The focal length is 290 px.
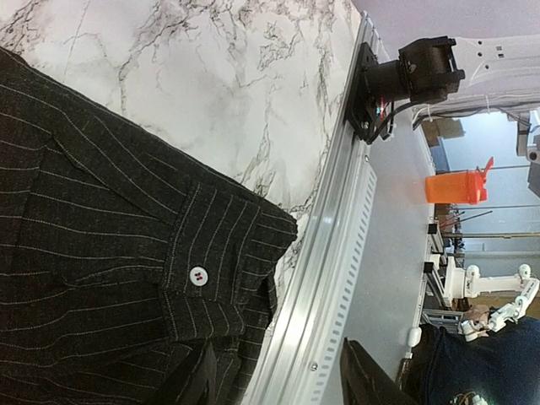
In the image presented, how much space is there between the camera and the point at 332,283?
0.991 feet

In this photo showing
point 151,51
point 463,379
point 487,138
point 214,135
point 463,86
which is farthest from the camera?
point 487,138

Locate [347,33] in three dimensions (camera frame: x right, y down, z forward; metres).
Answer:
(0.111, -0.270, 0.374)

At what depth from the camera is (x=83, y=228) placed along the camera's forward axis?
111 millimetres

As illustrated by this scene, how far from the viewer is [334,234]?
30.8 cm

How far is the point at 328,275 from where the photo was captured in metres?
0.298

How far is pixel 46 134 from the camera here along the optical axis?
100 millimetres

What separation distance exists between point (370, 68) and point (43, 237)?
430 millimetres

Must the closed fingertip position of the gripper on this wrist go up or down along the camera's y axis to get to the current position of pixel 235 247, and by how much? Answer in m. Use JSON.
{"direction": "up", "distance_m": 0.027}

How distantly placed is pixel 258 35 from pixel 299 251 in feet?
0.676

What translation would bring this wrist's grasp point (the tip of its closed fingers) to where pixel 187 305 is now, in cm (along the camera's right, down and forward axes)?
(-5.0, 0.1, 5.4)

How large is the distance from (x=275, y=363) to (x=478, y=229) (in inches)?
171.08

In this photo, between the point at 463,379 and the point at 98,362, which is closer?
the point at 98,362

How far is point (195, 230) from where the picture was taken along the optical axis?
163mm

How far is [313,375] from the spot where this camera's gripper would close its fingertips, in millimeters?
225

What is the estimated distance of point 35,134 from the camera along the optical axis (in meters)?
0.096

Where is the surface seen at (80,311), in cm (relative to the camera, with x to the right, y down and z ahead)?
(-9.3, 5.0, 10.8)

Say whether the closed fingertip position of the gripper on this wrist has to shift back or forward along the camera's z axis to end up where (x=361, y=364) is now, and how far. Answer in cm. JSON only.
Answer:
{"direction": "back", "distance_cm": 2.1}

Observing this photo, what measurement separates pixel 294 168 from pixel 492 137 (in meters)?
2.969

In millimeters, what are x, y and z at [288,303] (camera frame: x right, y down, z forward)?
(12, 85, 246)

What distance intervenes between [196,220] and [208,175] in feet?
0.100

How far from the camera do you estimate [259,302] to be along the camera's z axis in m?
0.196

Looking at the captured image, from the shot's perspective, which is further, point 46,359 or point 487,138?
point 487,138

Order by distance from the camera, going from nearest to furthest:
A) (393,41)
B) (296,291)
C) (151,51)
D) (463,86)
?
(151,51) < (296,291) < (463,86) < (393,41)

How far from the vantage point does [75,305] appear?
0.106 meters

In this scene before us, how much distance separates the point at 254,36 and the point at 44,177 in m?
0.209
